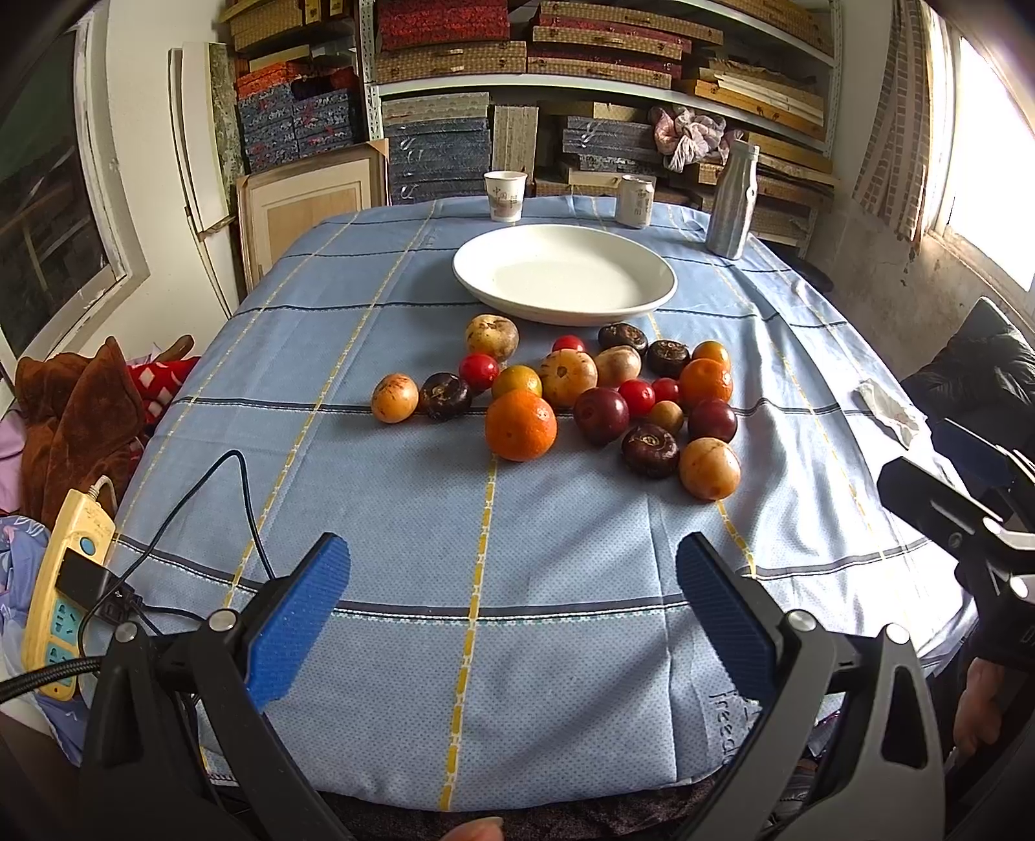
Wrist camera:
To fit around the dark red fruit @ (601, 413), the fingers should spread 3.8 cm.
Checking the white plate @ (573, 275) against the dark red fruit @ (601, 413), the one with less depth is the dark red fruit.
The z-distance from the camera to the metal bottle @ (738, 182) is 46.8 cm.
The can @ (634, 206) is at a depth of 58.9 cm.
